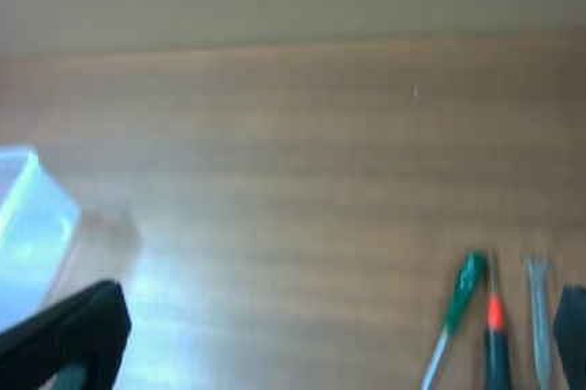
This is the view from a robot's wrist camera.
[request] As seen from the camera, a string stretched from the gripper to the green screwdriver at pixel 473,269 would run in which direction, right or left?
[reply] Right.
[request] Where should a text box go to avoid covering the green screwdriver at pixel 473,269, right or left?
[reply] Left.
